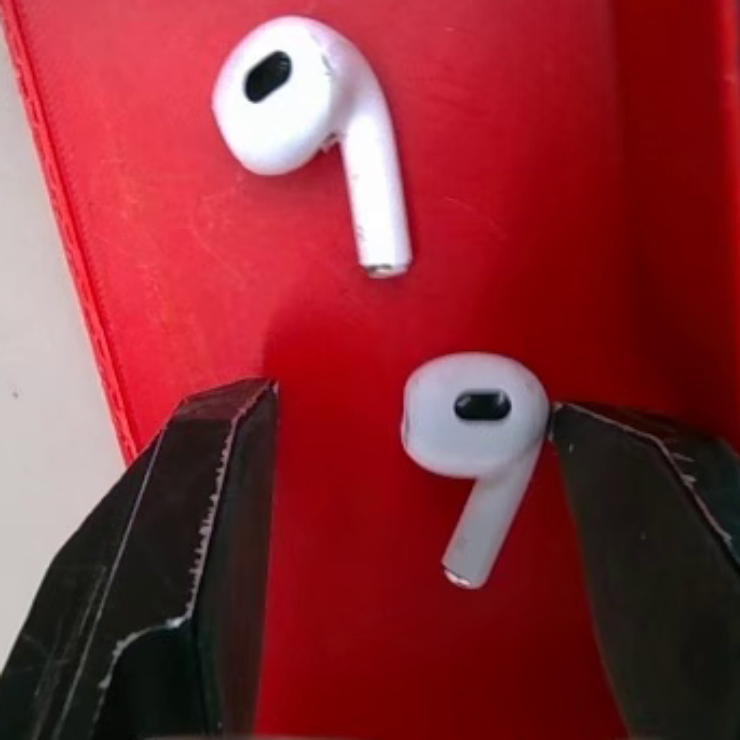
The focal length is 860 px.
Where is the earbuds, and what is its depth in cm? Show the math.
Position in the image: (475, 451)
Edge pixels: (475, 352), (475, 587)
Span in the image = 587 - 352 = 235 px
Physical span ≈ 2.9 cm
Distance from the camera = focal length × physical span / span in the image = 860 × 2.9 / 235 = 10.6 cm
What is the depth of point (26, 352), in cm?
10.6
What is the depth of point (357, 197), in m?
0.097
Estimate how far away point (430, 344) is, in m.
0.104
